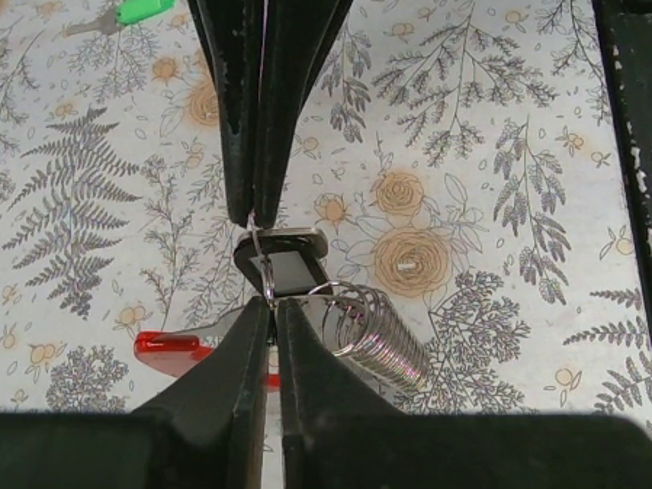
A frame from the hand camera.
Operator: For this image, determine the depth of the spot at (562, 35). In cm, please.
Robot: 34.0
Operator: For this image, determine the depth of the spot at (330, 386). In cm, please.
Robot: 8.8
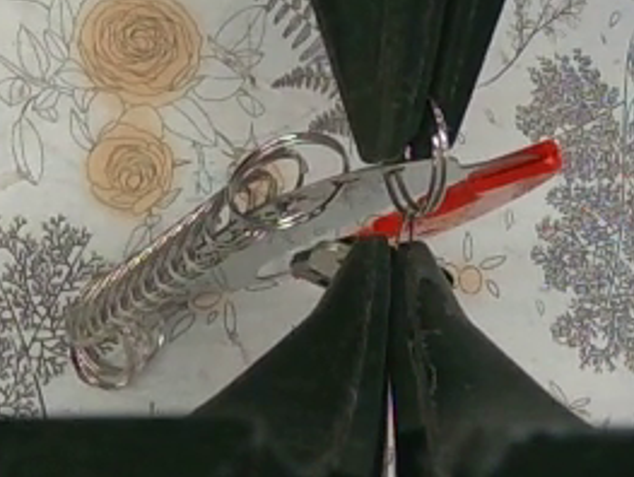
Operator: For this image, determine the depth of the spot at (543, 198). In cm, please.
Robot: 33.6
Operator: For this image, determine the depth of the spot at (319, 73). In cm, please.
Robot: 31.7
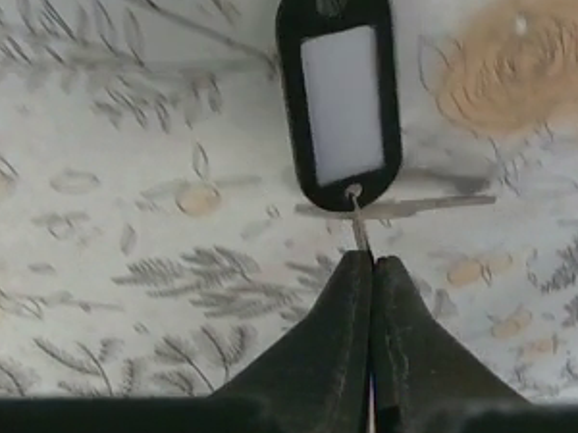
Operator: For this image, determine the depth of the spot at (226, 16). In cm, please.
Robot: 13.0
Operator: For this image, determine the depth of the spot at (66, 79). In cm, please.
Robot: 13.3
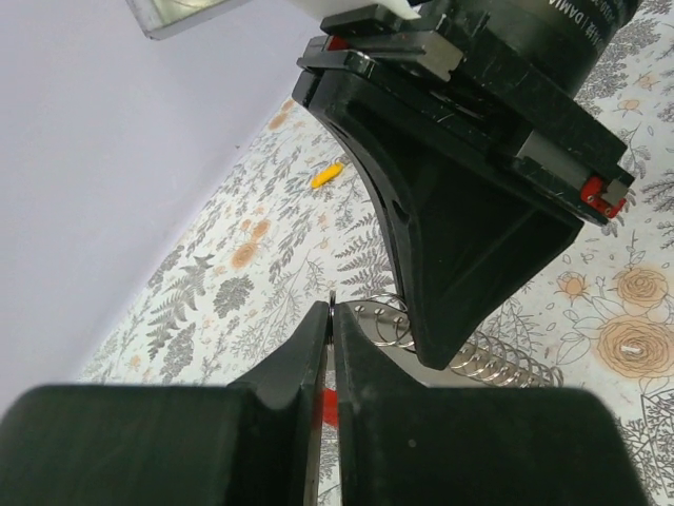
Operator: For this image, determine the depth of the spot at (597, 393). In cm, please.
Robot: 23.7
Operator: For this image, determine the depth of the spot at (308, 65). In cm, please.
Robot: 12.9
